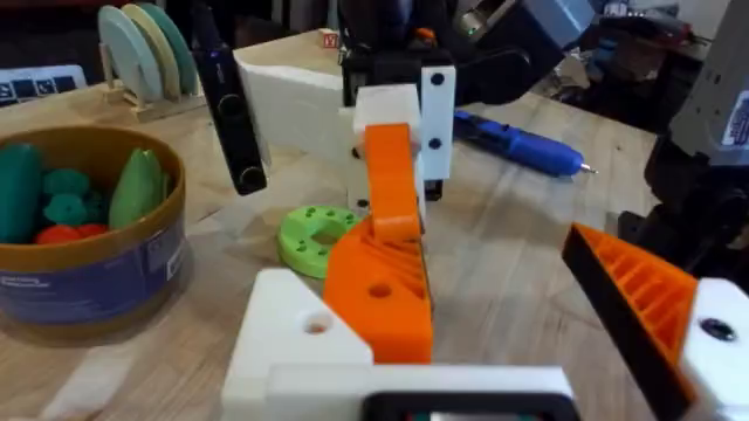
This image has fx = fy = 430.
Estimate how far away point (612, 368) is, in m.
0.36
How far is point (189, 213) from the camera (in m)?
0.41
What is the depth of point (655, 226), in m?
0.42
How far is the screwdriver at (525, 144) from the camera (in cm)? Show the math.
Physical span ≈ 4.5 cm
Edge pixels: (519, 163), (529, 133)
Apparent span = √((529 − 519)² + (163 − 133)²) = 32 px
Distance from the camera = focal length × physical span / apparent span = 430 × 4.5 / 32 = 60.5 cm
